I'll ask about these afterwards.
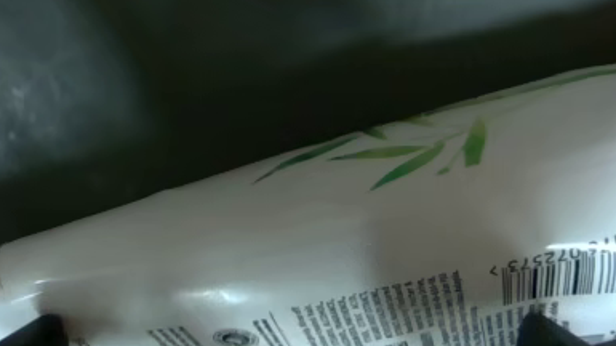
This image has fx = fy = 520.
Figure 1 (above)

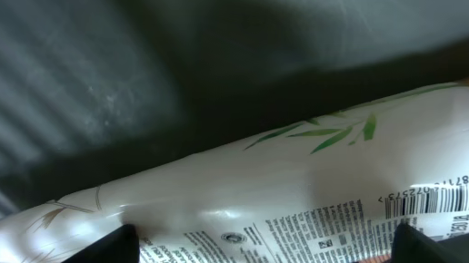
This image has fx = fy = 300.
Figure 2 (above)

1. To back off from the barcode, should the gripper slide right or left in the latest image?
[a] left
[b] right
[a]
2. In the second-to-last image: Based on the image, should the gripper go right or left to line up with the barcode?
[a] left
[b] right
[b]
